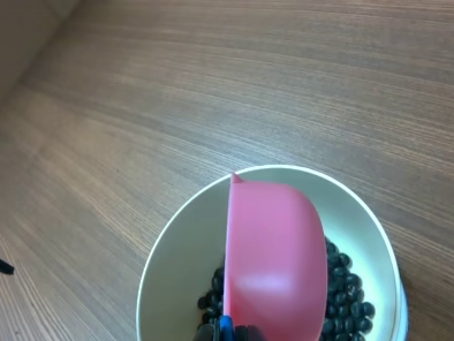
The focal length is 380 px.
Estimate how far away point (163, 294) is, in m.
0.275
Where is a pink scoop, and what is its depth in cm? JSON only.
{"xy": [274, 251], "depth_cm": 12.3}
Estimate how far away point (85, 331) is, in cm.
41.0
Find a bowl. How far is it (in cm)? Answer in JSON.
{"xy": [184, 258], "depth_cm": 29.0}
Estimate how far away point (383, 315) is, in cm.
22.8
